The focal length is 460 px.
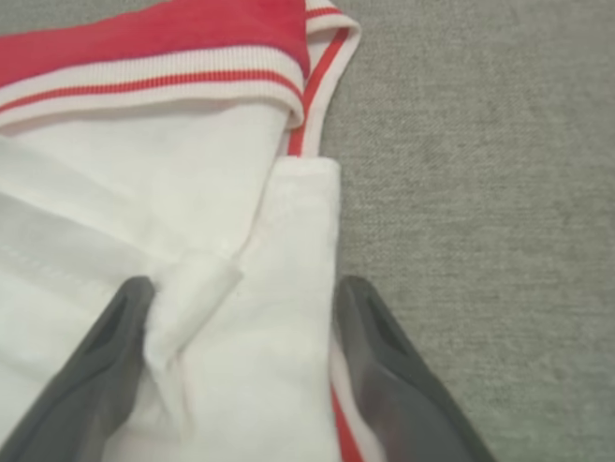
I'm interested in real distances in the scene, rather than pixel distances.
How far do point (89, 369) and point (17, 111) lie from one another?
7.4cm

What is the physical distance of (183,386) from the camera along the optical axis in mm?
83

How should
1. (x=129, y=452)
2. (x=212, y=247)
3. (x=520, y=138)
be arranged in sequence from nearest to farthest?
(x=129, y=452), (x=212, y=247), (x=520, y=138)

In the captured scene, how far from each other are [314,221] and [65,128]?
67 mm

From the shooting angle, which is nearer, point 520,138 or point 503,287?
point 503,287

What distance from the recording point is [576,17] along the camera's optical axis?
148mm

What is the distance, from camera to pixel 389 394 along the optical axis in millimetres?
77

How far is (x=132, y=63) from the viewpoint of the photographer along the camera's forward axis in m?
0.114

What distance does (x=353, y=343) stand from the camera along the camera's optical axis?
8.9 centimetres

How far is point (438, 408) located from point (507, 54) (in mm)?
106

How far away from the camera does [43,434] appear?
6.0 cm

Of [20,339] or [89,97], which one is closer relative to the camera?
[20,339]

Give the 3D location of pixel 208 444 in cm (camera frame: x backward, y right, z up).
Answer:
(-7.9, -1.8, -3.8)

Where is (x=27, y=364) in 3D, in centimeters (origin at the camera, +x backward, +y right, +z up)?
(-8.5, -5.6, -2.7)

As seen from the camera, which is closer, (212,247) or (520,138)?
(212,247)

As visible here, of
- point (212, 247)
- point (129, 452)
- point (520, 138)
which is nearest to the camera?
point (129, 452)

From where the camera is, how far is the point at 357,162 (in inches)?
4.67

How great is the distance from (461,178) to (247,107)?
0.054 m

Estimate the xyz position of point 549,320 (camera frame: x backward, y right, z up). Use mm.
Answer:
(-96, 46, -17)

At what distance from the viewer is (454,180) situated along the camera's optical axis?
0.114 m

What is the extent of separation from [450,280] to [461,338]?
12mm

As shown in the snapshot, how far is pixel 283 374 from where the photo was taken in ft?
0.276

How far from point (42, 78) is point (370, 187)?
0.291ft
